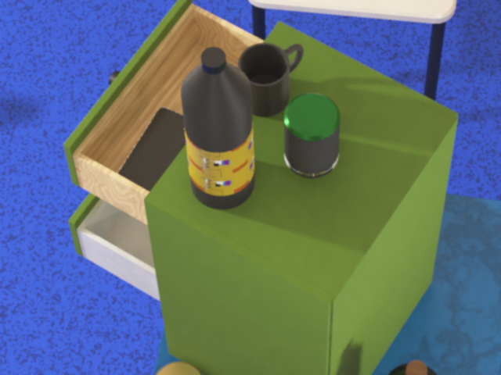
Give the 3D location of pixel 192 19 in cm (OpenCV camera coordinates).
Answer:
(-8.6, -24.8, 254.4)

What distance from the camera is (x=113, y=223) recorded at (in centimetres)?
275.3

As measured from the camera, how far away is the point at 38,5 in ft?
13.566

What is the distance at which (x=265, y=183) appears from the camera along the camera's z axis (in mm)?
2345

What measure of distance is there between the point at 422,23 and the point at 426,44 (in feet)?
0.198

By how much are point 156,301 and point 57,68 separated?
0.656 m

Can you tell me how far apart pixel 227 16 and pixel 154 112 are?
1.587m

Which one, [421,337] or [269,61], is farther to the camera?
[421,337]

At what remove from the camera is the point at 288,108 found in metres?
2.272

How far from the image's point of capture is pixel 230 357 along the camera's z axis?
2643 millimetres

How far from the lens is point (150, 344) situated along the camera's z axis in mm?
3702

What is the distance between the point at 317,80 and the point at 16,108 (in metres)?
1.698

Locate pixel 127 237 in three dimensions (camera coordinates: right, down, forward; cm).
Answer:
(-19.6, 8.0, 274.2)

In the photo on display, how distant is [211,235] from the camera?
7.570ft

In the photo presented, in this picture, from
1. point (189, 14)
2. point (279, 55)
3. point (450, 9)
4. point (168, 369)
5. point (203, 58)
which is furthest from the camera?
point (450, 9)

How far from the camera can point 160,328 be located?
372.0 cm

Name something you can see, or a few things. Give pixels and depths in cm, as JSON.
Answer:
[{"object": "can", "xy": [311, 135], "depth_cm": 225.2}, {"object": "phone", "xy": [155, 149], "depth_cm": 251.0}]

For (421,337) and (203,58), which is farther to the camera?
(421,337)
